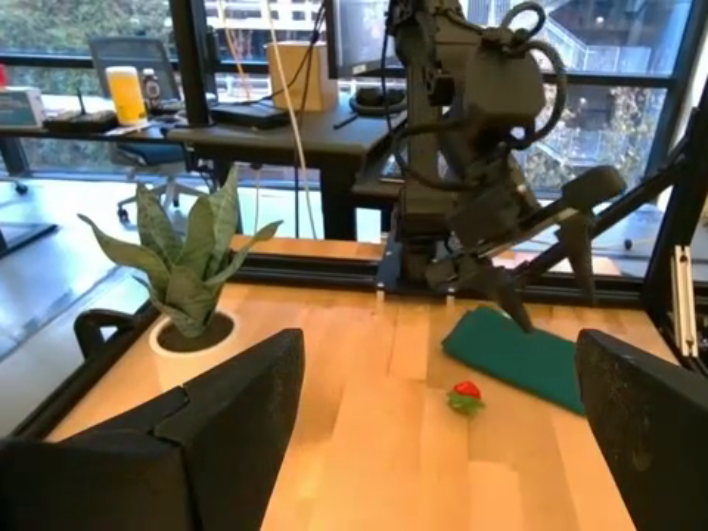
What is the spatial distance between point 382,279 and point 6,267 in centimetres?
266.2

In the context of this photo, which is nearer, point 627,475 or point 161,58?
point 627,475

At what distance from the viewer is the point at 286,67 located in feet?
3.924

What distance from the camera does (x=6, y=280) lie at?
253.0 cm

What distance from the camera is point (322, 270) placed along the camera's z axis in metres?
0.791

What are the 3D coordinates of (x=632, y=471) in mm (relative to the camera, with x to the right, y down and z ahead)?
(49, 36, 79)

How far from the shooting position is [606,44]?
9.982ft

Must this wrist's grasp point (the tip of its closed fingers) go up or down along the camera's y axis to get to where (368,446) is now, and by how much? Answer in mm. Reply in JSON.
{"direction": "down", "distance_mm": 165}

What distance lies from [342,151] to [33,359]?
1.709 meters

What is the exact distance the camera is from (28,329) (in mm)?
2176

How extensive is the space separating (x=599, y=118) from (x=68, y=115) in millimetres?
3136

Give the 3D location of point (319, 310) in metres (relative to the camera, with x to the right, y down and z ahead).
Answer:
(-0.049, 0.066, 0.707)

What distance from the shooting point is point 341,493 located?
0.439m

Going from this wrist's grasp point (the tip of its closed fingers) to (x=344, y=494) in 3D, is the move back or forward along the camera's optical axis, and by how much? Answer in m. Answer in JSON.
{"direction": "forward", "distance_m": 0.330}

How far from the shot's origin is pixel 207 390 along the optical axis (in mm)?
77

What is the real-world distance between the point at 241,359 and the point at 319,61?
121.9 centimetres

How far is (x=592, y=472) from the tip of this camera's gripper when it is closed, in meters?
0.437

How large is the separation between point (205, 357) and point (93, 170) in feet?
12.098

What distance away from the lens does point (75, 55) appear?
3425 mm

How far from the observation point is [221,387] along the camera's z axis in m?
0.077

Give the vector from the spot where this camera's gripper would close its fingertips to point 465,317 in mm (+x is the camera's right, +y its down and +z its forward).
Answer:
(135, 53, 548)

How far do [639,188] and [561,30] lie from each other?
3004 millimetres

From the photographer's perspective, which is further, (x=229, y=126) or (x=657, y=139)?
(x=657, y=139)

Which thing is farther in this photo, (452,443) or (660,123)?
(660,123)

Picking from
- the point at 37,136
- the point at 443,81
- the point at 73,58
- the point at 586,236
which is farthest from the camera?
the point at 73,58

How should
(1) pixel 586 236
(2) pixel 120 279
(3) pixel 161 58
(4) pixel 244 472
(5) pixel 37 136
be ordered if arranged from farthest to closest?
(3) pixel 161 58, (2) pixel 120 279, (5) pixel 37 136, (1) pixel 586 236, (4) pixel 244 472

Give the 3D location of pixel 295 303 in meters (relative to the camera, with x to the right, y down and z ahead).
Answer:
(-0.086, 0.057, 0.729)
